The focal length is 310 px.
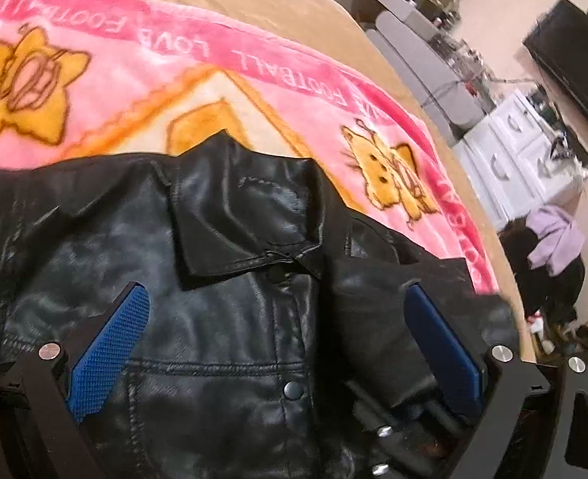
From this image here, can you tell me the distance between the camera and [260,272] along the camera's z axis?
26.9 cm

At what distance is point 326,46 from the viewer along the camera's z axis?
2.420 feet

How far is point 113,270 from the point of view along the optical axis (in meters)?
0.193

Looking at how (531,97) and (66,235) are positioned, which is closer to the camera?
(66,235)

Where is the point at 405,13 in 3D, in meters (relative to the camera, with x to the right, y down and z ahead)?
(0.802, -1.506, 1.640)

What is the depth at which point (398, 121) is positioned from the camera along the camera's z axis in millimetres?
629

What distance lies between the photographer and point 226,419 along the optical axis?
0.195m

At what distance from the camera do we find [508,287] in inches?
24.28

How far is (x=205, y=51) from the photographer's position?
1.329 feet

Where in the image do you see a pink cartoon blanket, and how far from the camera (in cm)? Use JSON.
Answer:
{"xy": [97, 80], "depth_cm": 26.9}

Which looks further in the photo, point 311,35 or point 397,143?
point 311,35

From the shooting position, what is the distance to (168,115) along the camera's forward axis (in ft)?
1.013

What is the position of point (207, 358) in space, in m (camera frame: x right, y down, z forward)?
(-0.061, 0.089, 0.212)

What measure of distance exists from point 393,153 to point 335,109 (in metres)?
0.146

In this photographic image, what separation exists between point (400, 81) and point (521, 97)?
31.29 inches

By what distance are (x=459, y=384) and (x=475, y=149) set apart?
5.386ft

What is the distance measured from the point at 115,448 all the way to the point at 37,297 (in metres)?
0.107

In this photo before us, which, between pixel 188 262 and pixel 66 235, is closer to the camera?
pixel 66 235
